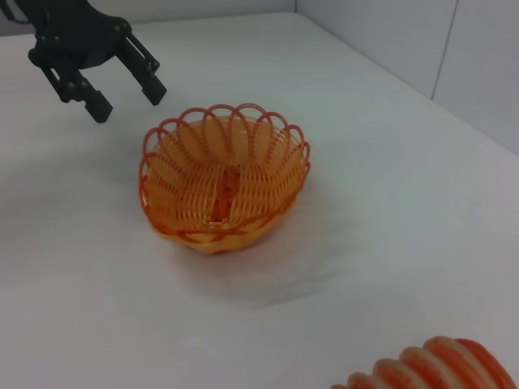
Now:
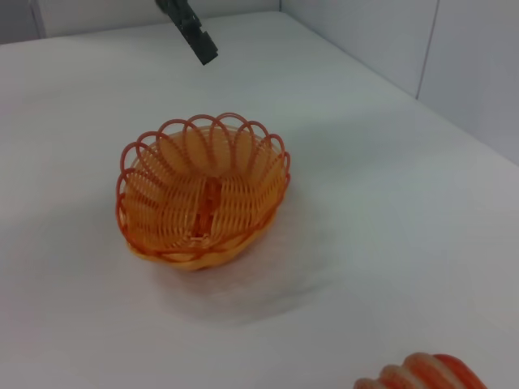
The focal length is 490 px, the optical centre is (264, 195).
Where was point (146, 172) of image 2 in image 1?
[166, 157]
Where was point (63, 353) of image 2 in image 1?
[85, 328]
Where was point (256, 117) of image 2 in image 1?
[272, 111]
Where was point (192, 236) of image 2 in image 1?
[211, 220]
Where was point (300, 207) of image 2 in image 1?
[316, 197]
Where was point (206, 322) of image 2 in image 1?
[225, 304]
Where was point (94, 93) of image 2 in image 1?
[111, 83]
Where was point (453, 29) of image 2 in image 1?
[470, 29]
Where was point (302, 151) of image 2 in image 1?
[318, 145]
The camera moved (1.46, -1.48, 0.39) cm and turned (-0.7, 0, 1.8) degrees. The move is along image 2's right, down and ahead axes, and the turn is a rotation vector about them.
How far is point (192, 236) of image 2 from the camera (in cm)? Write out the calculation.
In image 1: (211, 220)
Lens distortion: small
With the camera's turn undone = (211, 220) rotated by (0.7, 0, -1.8) degrees = (212, 216)
Parallax in x = 212 - 192 = 20 px
Pixels from centre = 212 - 264 = -52 px
Depth = (focal length · move right - pixels from centre · move ahead) / parallax = (490 · 1.46 - (-52) · 0.39) / 20 = (715.4 - (-20.28)) / 20 = 735.68 / 20 = 36.8 cm
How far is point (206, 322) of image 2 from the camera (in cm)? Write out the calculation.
In image 1: (225, 304)
Lens distortion: small
With the camera's turn undone = (225, 304) rotated by (0.7, 0, -1.8) degrees = (228, 299)
Parallax in y = 299 - 322 = -23 px
Pixels from centre = 299 - 195 = 104 px
Depth = (focal length · move down - pixels from centre · move ahead) / parallax = (490 · (-1.48) - 104 · 0.39) / (-23) = (-725.2 - 40.56) / (-23) = -765.76 / (-23) = 33.3 cm
